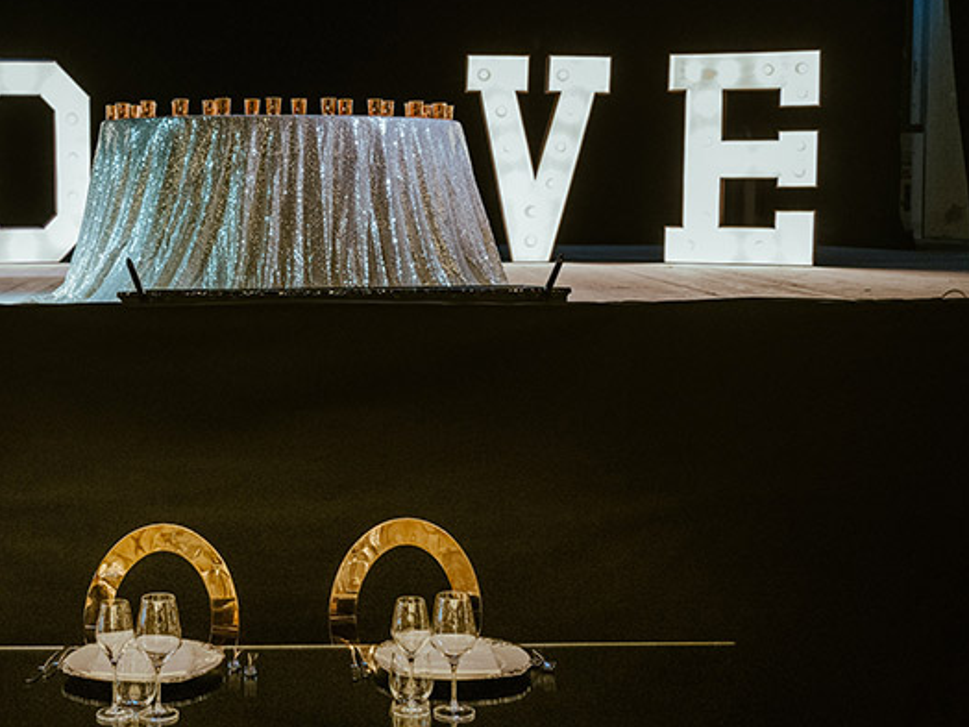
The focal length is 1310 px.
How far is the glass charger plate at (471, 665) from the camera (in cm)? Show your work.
Edges: (374, 662), (530, 657)
Actual size ≈ 23.0 cm
Apparent size = √((530 − 374)² + (662 − 657)²) = 156 px
Distance = focal length × actual size / apparent size = 1310 × 23.0 / 156 = 193.1 cm
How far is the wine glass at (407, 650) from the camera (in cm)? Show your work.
Edges: (410, 595), (411, 712)
Actual size ≈ 16.6 cm
Apparent size = √((411 − 410)² + (712 − 595)²) = 117 px
Distance = focal length × actual size / apparent size = 1310 × 16.6 / 117 = 185.9 cm
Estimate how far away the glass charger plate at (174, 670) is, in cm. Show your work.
Edges: (58, 668), (223, 659)
Actual size ≈ 24.6 cm
Apparent size = √((223 − 58)² + (668 − 659)²) = 165 px
Distance = focal length × actual size / apparent size = 1310 × 24.6 / 165 = 195.3 cm
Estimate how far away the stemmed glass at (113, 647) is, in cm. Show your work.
Edges: (114, 598), (114, 723)
Actual size ≈ 17.5 cm
Apparent size = 723 − 598 = 125 px
Distance = focal length × actual size / apparent size = 1310 × 17.5 / 125 = 183.4 cm
